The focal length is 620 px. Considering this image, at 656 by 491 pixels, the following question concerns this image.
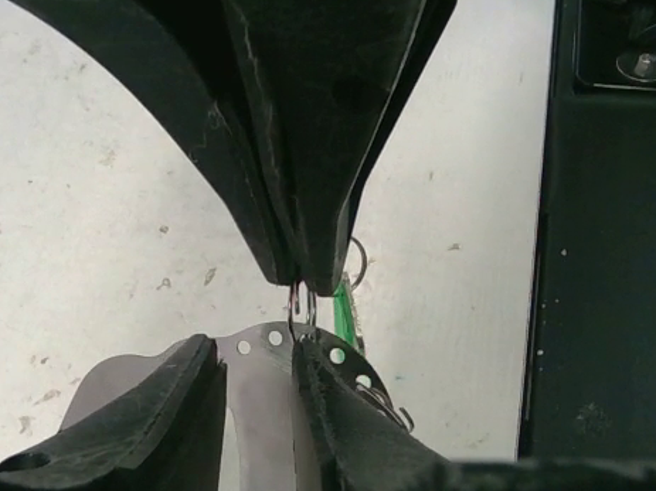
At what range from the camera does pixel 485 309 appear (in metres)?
0.293

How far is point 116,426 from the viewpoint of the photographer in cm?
8.4

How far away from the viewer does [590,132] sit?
0.356 metres

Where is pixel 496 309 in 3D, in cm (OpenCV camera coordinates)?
(7.8, 3.0, 29.2)

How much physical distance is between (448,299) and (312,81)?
226 mm

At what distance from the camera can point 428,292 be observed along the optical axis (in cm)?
30.0

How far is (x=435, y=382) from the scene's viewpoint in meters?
0.271

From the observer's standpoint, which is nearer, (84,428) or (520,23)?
(84,428)

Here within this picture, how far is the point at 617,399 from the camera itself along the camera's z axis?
0.261 meters

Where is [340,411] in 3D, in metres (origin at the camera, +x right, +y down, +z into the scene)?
(0.002, 0.026, 0.094)

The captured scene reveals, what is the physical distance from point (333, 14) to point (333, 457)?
5.1 centimetres

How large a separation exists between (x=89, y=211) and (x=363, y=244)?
16.1cm

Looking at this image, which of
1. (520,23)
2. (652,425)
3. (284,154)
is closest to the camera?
(284,154)

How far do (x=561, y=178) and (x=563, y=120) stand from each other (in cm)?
4.5

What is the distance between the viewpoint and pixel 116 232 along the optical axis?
0.339 meters

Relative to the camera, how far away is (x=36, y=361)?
0.291 m

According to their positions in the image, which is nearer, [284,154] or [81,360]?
[284,154]

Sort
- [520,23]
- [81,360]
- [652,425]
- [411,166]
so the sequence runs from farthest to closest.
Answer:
1. [520,23]
2. [411,166]
3. [81,360]
4. [652,425]

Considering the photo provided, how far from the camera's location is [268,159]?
0.108m

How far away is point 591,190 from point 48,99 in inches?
13.84

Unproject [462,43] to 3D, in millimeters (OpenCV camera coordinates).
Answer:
(87, -132, 415)

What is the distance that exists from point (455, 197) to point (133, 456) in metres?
0.283

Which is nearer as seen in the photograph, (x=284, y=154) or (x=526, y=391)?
(x=284, y=154)
